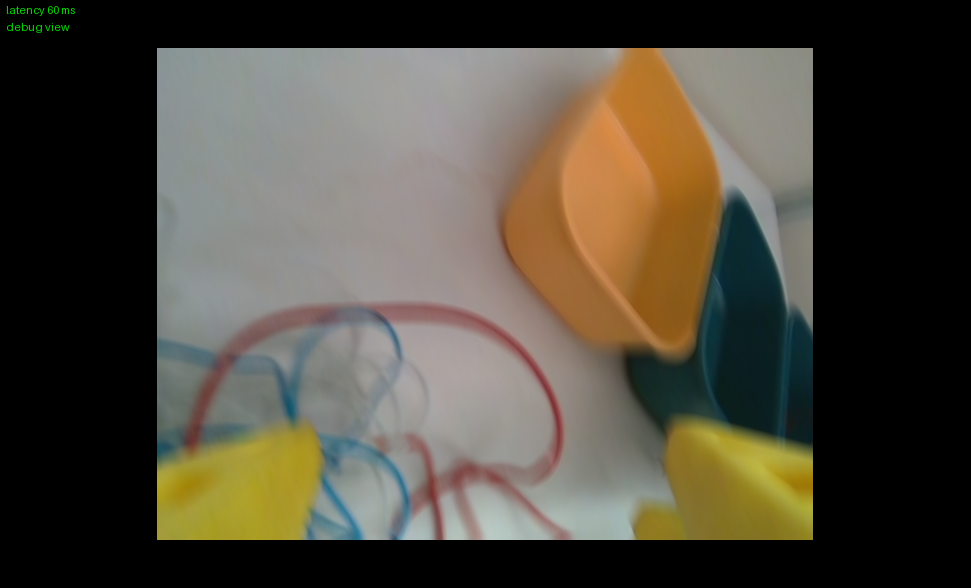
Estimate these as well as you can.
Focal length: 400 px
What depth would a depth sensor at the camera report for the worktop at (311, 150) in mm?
197 mm

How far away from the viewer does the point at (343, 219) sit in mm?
202 mm

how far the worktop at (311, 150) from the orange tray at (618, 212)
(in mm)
265 mm

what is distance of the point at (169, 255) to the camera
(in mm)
154 mm

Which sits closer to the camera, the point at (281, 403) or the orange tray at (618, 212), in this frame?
the point at (281, 403)

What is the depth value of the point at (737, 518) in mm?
68 mm

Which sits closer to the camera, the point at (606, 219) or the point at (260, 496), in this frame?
the point at (260, 496)

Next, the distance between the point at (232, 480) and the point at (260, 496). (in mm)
8 mm

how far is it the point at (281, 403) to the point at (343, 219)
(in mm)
91 mm

